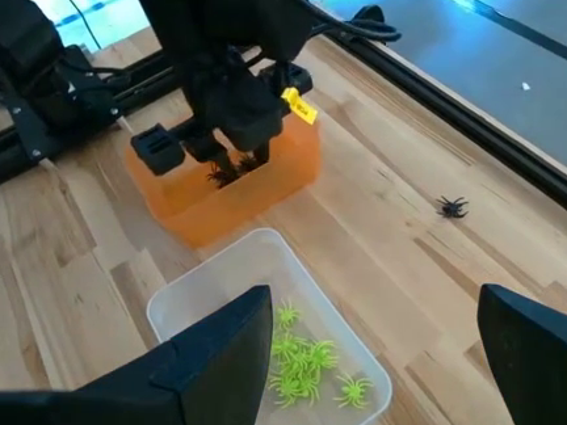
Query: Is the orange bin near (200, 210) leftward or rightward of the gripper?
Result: left
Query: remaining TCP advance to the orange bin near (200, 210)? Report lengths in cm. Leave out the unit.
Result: 29.6
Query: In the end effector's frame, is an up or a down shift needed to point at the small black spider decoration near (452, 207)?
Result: down
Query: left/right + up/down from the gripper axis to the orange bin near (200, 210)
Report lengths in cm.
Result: left by 14.8 / down by 7.2
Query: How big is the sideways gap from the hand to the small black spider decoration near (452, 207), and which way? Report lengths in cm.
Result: right by 10.3
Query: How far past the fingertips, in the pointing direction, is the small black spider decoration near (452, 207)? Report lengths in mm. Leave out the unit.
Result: 329
